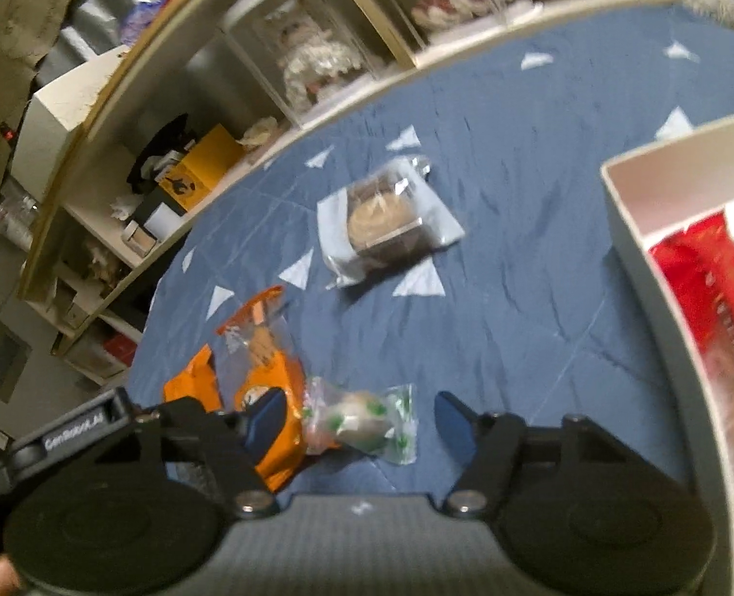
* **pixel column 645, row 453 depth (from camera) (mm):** 102
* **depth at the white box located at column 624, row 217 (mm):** 110
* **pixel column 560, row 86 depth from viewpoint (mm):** 236
